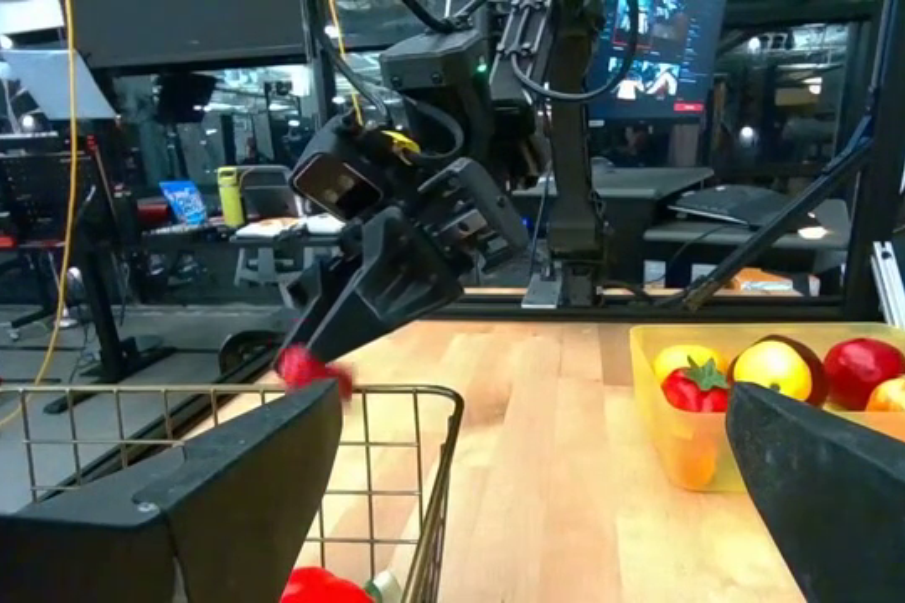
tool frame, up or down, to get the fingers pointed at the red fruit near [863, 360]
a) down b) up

a) down

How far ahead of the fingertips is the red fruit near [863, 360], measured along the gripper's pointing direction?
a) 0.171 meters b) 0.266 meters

b) 0.266 meters

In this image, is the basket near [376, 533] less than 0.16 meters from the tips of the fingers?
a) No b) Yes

a) No

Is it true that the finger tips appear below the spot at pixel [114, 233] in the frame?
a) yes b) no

a) yes

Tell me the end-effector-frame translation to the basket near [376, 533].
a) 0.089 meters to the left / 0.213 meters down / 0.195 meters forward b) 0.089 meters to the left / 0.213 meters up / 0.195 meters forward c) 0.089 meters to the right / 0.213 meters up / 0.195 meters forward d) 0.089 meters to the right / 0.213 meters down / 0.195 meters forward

a) 0.089 meters to the left / 0.213 meters down / 0.195 meters forward

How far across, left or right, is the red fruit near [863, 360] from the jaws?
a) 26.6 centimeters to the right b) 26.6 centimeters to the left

a) 26.6 centimeters to the right

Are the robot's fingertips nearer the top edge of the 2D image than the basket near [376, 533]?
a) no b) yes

b) yes

